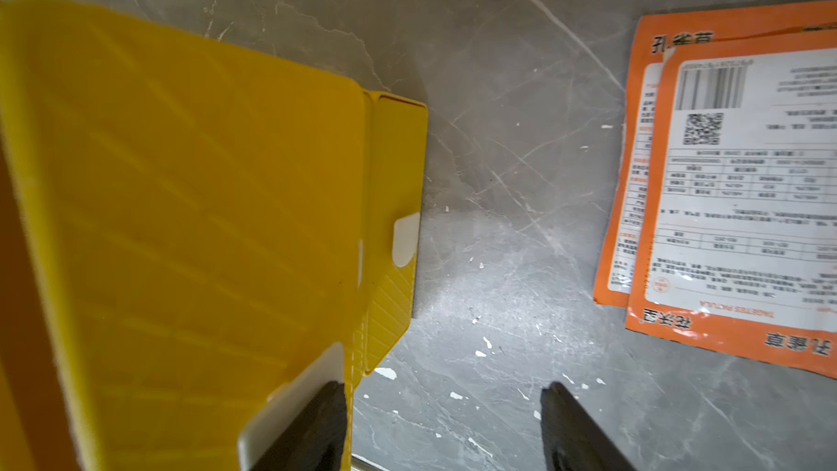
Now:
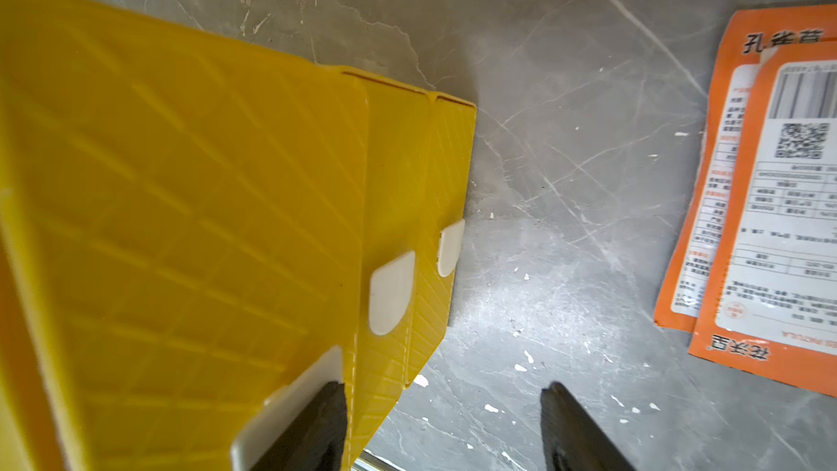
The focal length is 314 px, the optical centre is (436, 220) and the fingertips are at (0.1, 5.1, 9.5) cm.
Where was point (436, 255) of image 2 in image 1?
[390, 244]
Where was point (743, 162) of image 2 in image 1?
[657, 150]
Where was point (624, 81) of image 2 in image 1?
[556, 80]
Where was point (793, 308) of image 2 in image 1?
[707, 279]
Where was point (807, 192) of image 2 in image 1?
[710, 174]
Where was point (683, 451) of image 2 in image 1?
[628, 421]
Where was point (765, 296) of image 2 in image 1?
[684, 270]
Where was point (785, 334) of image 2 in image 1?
[702, 303]
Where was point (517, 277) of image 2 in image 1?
[473, 267]
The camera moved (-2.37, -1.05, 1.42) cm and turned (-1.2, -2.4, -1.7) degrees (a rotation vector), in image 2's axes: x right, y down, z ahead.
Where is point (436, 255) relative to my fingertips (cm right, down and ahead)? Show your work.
In image 1: (390, 244)
Lens distortion: small
Corrected for the turn = (390, 244) rotated by (1.2, 2.4, 1.7) degrees = (403, 236)
Shift in x = 403 - 436 = -33 px
Pixels from centre = 403 - 436 = -33 px
Depth = (focal length * move right - pixels from centre * move ahead) / shift = (314 * (-2.37) - (-33) * 1.42) / (-33) = (-744.18 - (-46.86)) / (-33) = -697.32 / (-33) = 21.1 cm
Right of the camera: about 0.0 cm
Down from the camera: about 2.2 cm
From the fingertips = (right, down, depth) - fingertips = (0.0, 2.2, 21.1) - (0.1, 5.1, 9.5) = (-0.1, -2.9, 11.6) cm
Is that point where the fingertips would close? no
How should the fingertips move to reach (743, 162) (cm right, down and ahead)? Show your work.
In image 1: (657, 150)
Lens distortion: small
Corrected for the turn = (657, 150) rotated by (1.2, 2.4, 1.7) degrees = (681, 148)
Shift in x = 681 - 743 = -62 px
Pixels from centre = 681 - 436 = 245 px
Depth = (focal length * move right - pixels from centre * move ahead) / shift = (314 * (-2.37) - 245 * 1.42) / (-62) = (-744.18 - 347.9) / (-62) = -1092.08 / (-62) = 17.6 cm
Right of the camera: about 17.2 cm
Down from the camera: about -3.0 cm
From the fingertips = (right, down, depth) - fingertips = (17.2, -3.0, 17.6) - (0.1, 5.1, 9.5) = (17.1, -8.1, 8.1) cm
Is that point where the fingertips would close? no
